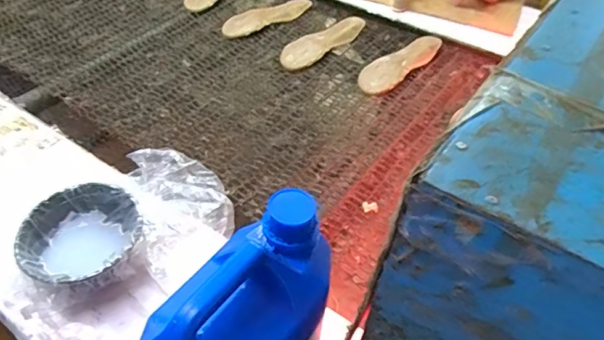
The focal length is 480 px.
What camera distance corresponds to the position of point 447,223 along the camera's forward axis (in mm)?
334

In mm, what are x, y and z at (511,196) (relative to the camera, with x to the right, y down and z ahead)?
(135, 18, 321)

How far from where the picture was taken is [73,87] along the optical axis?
38.74 inches

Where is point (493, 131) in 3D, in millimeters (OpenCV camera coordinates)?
(140, -28, 365)

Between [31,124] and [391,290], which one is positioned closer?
[391,290]

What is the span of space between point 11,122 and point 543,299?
0.91 m

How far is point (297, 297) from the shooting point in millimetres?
390

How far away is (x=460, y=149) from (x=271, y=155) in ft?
1.86

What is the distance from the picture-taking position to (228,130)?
94.3 centimetres

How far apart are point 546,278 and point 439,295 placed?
89 millimetres

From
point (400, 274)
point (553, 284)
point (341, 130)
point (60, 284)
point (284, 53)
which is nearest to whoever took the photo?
point (553, 284)

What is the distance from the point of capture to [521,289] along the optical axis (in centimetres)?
32.6

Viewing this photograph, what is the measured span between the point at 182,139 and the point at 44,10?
67.0 cm

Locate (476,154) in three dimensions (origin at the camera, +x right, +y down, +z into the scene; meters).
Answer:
(0.122, -0.011, 0.348)

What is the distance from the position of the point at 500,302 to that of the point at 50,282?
0.50m

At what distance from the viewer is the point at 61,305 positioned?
0.59 meters

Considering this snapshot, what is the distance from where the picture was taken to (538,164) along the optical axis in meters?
0.34

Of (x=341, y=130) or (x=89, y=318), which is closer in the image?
(x=89, y=318)

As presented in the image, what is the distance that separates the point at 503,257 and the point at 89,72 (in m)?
0.97

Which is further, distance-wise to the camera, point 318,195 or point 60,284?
point 318,195

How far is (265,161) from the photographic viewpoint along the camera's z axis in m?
0.87

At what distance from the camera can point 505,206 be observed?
0.31 meters

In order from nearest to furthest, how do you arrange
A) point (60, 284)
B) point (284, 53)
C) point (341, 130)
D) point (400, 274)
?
point (400, 274)
point (60, 284)
point (341, 130)
point (284, 53)
